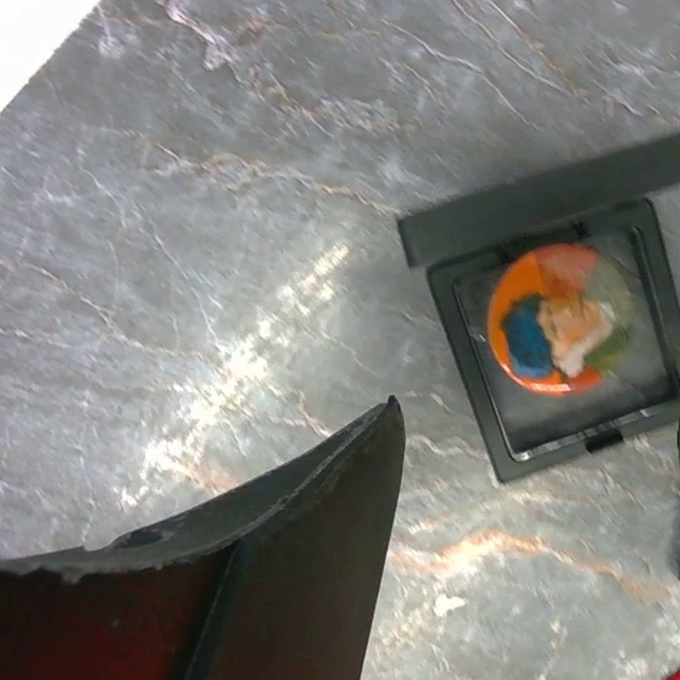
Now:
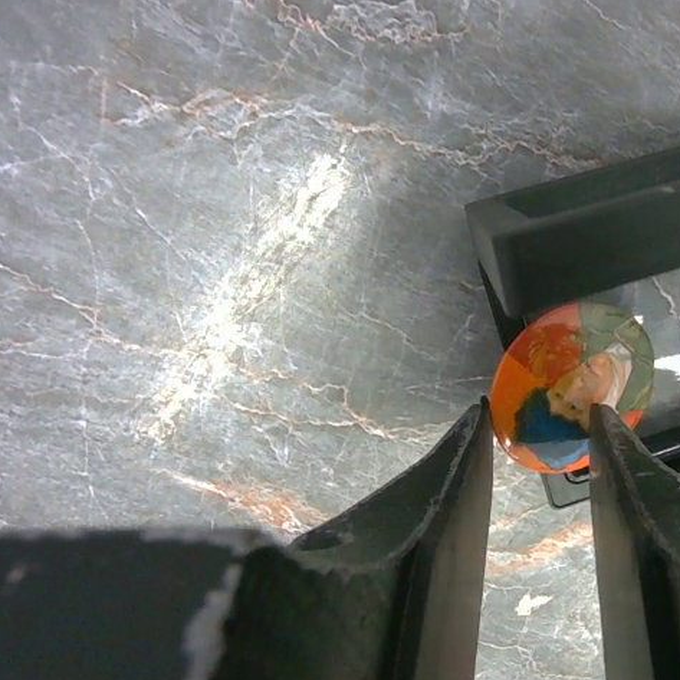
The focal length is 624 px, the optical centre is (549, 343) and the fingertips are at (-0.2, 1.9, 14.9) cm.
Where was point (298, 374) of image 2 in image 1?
[265, 378]
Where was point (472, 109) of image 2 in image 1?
[420, 181]
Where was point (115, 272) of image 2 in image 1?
[131, 283]
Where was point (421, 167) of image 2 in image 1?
[379, 222]
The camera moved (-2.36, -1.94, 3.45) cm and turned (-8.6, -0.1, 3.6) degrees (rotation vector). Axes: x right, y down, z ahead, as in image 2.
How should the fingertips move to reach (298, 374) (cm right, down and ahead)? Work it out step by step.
In image 1: (265, 378)
Lens distortion: small
Without the rotation = (265, 378) rotated by (8.6, 0.1, -3.6) degrees = (266, 302)
Shift in y = 302 - 374 = -72 px
Pixels from centre = 302 - 343 = -41 px
Depth = (focal length * move down - pixels from centre * move ahead) / shift = (624 * (-1.94) - (-41) * 3.45) / (-72) = (-1210.56 - (-141.45)) / (-72) = -1069.11 / (-72) = 14.8 cm
Right of the camera = (x - centre x) * depth / focal length = (298 - 549) * 14.8 / 624 = -6.0 cm
Down from the camera = (y - centre y) * depth / focal length = (374 - 343) * 14.8 / 624 = 0.7 cm
Offset = (right, down, depth) - fingertips = (-6.0, 0.7, 14.8) - (-0.2, 1.9, 14.9) = (-5.8, -1.2, -0.1) cm
Would closing now pinch that exact spot? no
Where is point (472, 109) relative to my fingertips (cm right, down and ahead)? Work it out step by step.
In image 1: (420, 181)
Lens distortion: small
Without the rotation = (420, 181) rotated by (8.6, 0.1, -3.6) degrees = (401, 85)
Shift in x = 401 - 472 = -71 px
Pixels from centre = 401 - 549 = -148 px
Depth = (focal length * move right - pixels from centre * move ahead) / shift = (624 * (-2.36) - (-148) * 3.45) / (-71) = (-1472.64 - (-510.6)) / (-71) = -962.04 / (-71) = 13.5 cm
Right of the camera = (x - centre x) * depth / focal length = (472 - 549) * 13.5 / 624 = -1.7 cm
Down from the camera = (y - centre y) * depth / focal length = (109 - 343) * 13.5 / 624 = -5.1 cm
Offset = (right, down, depth) - fingertips = (-1.7, -5.1, 13.5) - (-0.2, 1.9, 14.9) = (-1.5, -7.0, -1.4) cm
Would closing now pinch that exact spot? no
